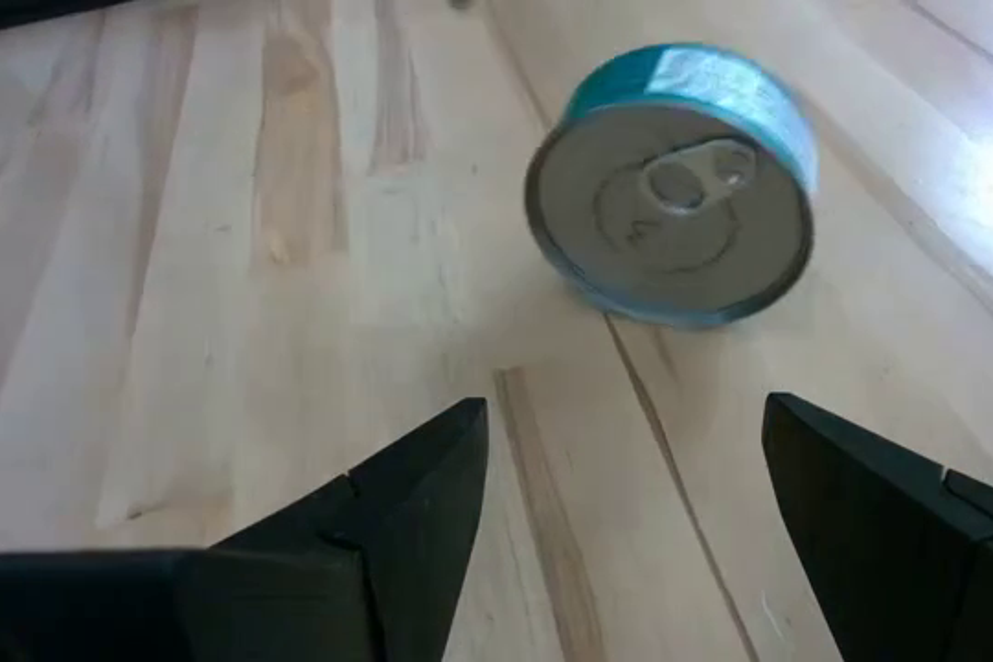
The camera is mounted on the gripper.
Q1. Let's figure out how wide the small round tuna can is.
A1. 8.0 cm

Q2. In this picture, how far from the camera is the small round tuna can?
A2. 16.0 cm

